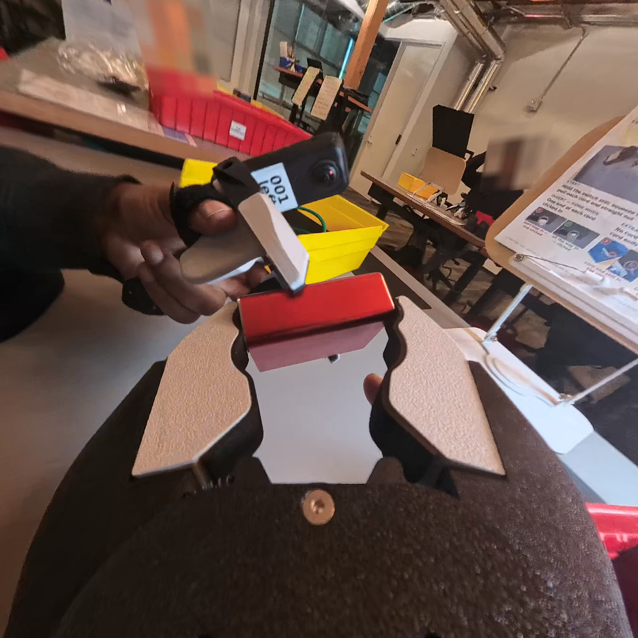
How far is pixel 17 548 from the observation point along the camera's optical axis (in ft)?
0.431

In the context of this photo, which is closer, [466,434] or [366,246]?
[466,434]

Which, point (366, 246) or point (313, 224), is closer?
point (313, 224)

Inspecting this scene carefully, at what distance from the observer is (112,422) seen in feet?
0.226

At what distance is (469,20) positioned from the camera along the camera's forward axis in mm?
3290

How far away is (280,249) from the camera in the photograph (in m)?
0.112

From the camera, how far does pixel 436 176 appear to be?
1.939 m

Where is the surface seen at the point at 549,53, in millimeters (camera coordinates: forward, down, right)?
(3507, -3483, 3016)

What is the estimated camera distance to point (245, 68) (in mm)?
4888

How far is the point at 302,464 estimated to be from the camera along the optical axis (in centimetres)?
21.2

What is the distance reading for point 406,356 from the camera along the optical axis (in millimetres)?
91

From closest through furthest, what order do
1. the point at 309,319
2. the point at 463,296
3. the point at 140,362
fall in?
1. the point at 309,319
2. the point at 140,362
3. the point at 463,296

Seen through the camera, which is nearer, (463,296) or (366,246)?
(366,246)

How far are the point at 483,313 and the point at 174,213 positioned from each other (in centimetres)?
221.7

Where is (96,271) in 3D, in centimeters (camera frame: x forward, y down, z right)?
(20.2, -3.6, -16.8)

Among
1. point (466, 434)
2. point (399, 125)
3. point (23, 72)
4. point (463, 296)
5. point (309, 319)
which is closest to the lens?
point (466, 434)

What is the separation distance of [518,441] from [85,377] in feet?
0.867

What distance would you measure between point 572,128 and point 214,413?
5189 millimetres

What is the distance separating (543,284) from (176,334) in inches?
17.81

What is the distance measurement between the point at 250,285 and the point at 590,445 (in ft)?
1.669

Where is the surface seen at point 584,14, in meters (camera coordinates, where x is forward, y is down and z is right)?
(2.978, -3.391, 2.950)

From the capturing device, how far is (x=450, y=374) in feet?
0.274
